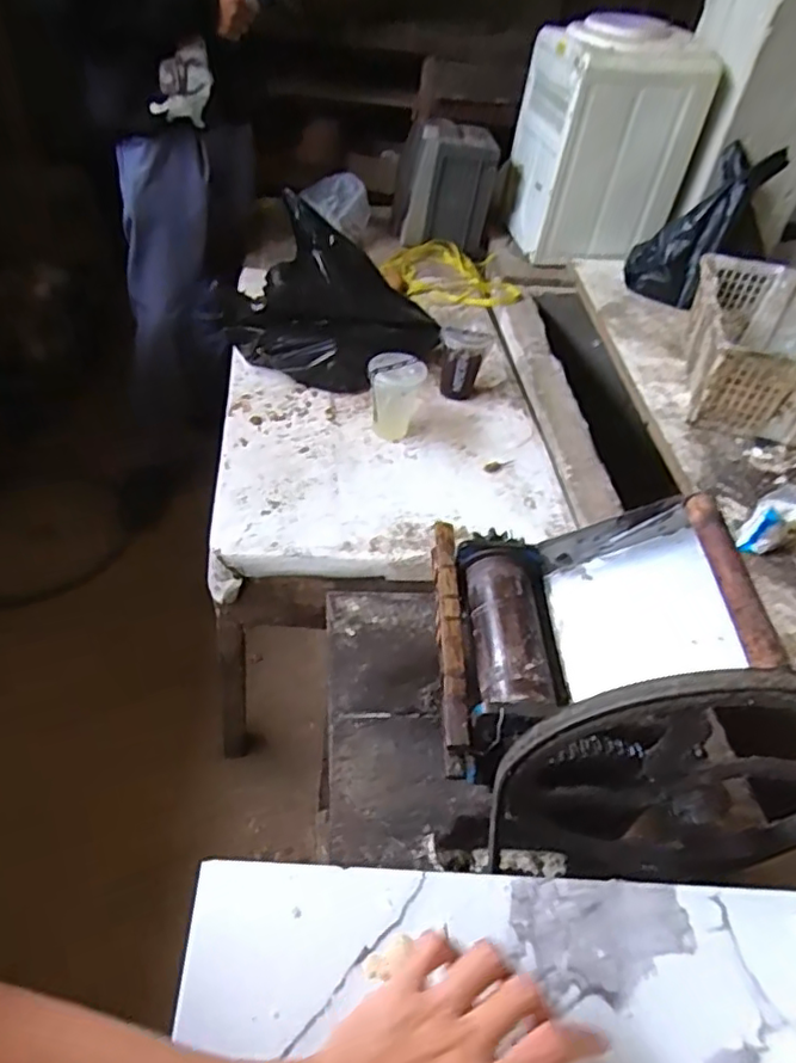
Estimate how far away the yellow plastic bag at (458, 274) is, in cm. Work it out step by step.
Opposite edges: (378, 267), (519, 288)
Actual span ≈ 33.5 cm
Span in pixels = √((519 − 378)² + (288 − 267)²) = 143 px
Focal length ≈ 670 px
Distance = focal length × actual span ÷ span in pixels = 670 × 33.5 ÷ 143 = 157.0 cm
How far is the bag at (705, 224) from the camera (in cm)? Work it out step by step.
Opposite edges: (787, 149), (648, 298)
Actual span ≈ 42.5 cm
Span in pixels = √((787 − 648)² + (298 − 149)²) = 204 px
Distance = focal length × actual span ÷ span in pixels = 670 × 42.5 ÷ 204 = 139.6 cm
